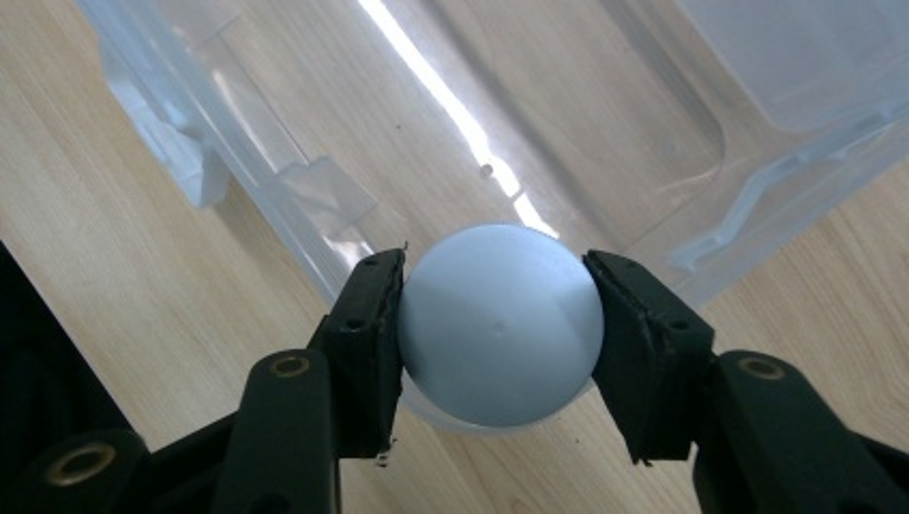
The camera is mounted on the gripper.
Query: will need to grip the smooth white plastic ball, how wide is it
Roughly is fine.
Result: 4 cm
Query: Camera distance of the smooth white plastic ball? Roughly is fine.
Result: 8 cm
